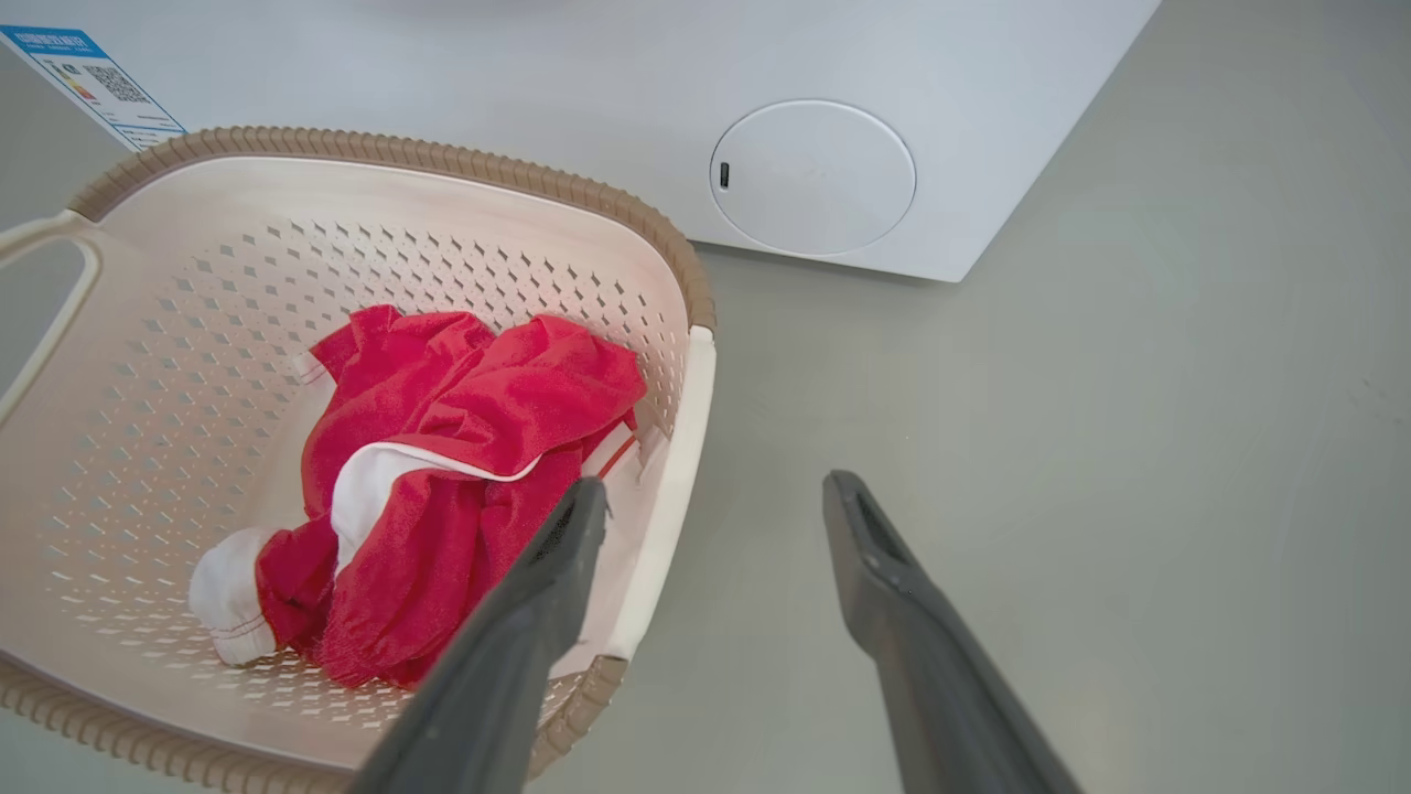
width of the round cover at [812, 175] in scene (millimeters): 105
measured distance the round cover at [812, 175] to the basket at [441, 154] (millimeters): 176
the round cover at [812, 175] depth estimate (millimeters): 280
